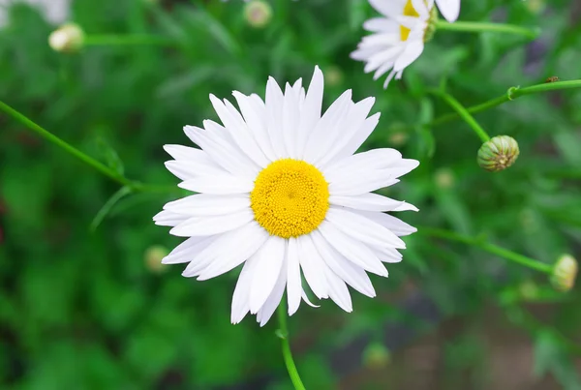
Based on this photo, what's the distance between the white daisy flower located at 286,199 and the green stem located at 489,249 in cm?
Answer: 6 cm.
Based on this photo, what's the distance between the small round bud located at 498,153 and the daisy pollen disc located at 290,197 in cm?
Answer: 5 cm.
From the image, estimate how long the white petal located at 310,110 really is. [cm]
Answer: 2 cm.
Across, is the white daisy flower located at 286,199 bigger than 10 cm? Yes or no?
Answer: No.
How far should the jaws open to grab the small round bud located at 498,153 in cm?
Answer: 1 cm.
open gripper how much for the daisy pollen disc located at 290,197 in cm?
Answer: 2 cm.
